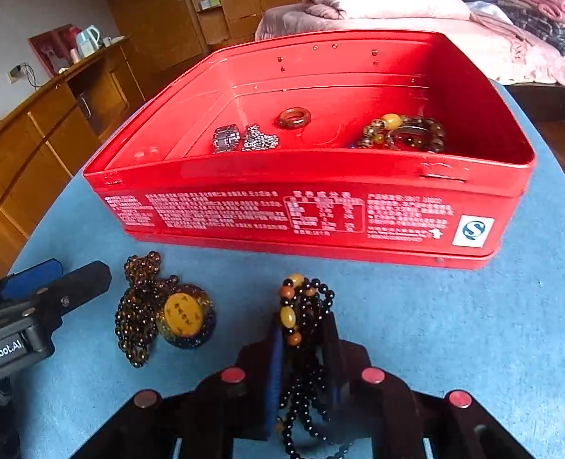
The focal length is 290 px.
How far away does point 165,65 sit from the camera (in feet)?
10.08

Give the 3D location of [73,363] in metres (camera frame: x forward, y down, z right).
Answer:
(0.139, 0.085, -0.144)

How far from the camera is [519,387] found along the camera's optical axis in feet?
0.26

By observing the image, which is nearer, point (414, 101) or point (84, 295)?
point (84, 295)

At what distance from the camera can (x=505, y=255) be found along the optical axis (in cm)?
12.0

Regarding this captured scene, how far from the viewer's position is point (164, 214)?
15.4 cm

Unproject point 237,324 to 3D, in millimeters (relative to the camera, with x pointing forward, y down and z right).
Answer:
(134, 46, -23)

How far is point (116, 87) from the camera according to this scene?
4.803 feet

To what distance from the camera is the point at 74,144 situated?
3.117 ft

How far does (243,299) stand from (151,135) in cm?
15.7

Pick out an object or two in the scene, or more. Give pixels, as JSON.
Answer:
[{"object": "black bead necklace", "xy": [309, 319]}]

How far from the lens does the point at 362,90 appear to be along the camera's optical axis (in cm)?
26.5

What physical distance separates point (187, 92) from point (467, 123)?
238mm

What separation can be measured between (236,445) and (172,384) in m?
0.04

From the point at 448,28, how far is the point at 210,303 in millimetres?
1138

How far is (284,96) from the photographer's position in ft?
0.95

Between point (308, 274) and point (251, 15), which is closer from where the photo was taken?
point (308, 274)

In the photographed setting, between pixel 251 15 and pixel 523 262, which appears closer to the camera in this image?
pixel 523 262
